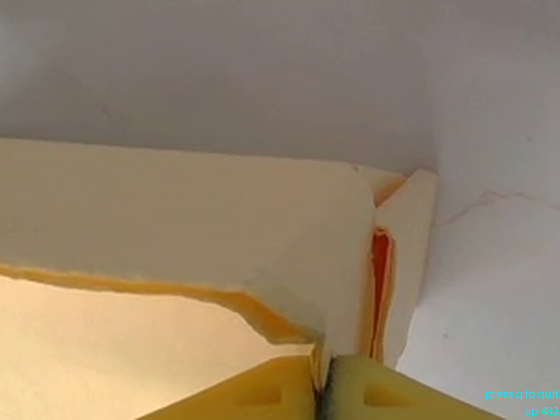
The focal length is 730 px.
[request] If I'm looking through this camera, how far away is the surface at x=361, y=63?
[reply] 0.207m
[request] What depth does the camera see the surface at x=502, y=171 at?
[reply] 0.200m
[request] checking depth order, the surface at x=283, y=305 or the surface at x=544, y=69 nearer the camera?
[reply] the surface at x=283, y=305
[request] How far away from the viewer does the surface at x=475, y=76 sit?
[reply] 0.199m
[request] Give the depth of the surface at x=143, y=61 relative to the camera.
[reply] 0.225m
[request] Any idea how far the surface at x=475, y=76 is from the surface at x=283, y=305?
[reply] 0.133m
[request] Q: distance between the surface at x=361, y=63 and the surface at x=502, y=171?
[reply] 0.050m
